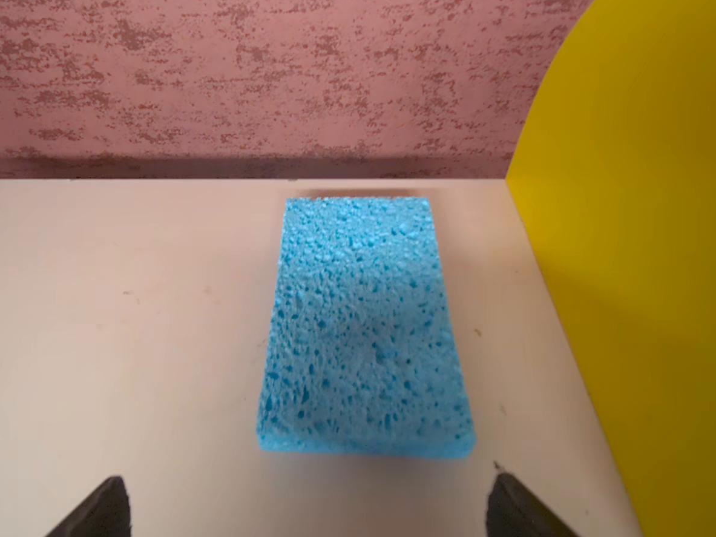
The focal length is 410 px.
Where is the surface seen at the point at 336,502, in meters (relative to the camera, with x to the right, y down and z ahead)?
(-0.008, 0.077, 0.143)

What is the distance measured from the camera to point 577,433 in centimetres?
16.7

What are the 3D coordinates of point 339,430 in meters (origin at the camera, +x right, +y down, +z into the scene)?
(-0.007, 0.053, 0.143)

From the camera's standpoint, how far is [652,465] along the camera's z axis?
14.5 cm

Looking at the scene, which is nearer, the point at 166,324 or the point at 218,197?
the point at 166,324

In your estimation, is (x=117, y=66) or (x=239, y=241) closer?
(x=239, y=241)

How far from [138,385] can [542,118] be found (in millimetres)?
226

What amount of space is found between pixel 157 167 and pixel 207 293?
0.312 m

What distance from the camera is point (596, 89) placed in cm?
17.9

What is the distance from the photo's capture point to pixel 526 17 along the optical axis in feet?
1.169

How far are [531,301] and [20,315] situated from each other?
24.8 cm

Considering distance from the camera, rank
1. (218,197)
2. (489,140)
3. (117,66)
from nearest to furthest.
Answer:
(218,197) < (117,66) < (489,140)

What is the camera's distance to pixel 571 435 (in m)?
0.166

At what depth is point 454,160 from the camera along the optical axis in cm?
44.9

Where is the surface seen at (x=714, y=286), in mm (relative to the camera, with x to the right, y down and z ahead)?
(96, 5, 126)

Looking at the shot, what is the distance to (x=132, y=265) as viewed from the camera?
0.204 m

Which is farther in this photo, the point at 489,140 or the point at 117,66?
the point at 489,140

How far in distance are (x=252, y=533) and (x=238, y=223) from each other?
0.483 feet

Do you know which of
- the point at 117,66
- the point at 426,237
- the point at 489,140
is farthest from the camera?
the point at 489,140

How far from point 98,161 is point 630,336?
1.631 feet

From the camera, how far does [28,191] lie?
0.776ft

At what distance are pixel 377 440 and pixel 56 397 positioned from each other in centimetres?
13.5

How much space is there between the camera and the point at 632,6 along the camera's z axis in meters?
0.161
